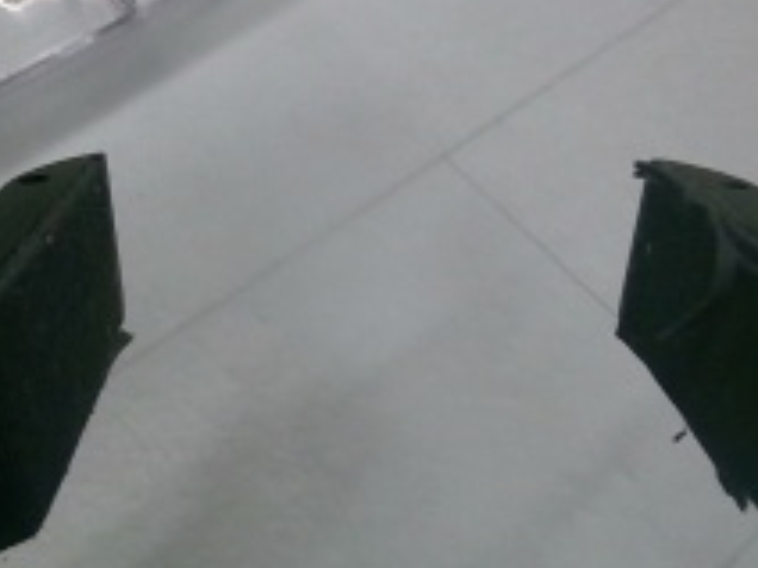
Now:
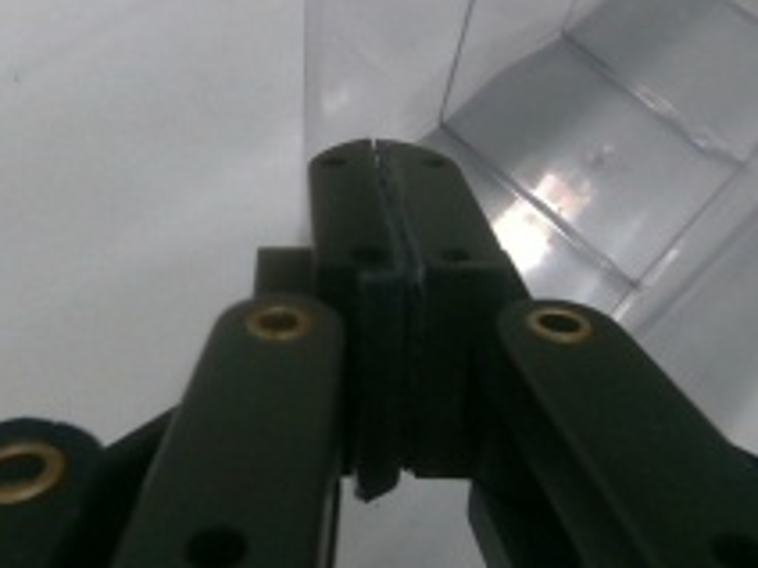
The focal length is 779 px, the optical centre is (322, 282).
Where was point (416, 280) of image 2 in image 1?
moved
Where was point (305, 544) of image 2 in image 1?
on the gripper
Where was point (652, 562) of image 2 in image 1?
on the gripper
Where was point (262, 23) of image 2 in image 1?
out of view
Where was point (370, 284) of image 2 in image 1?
on the gripper
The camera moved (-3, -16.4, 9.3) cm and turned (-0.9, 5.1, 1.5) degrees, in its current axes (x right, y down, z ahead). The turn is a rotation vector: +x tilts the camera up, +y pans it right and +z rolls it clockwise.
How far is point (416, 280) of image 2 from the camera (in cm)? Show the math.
In image 1: it moved, so can't triangulate
Depth by eye ~ 8.8 cm
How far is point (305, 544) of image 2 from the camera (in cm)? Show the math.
In image 1: it moves with the camera, so can't triangulate
Depth by eye ~ 5.5 cm
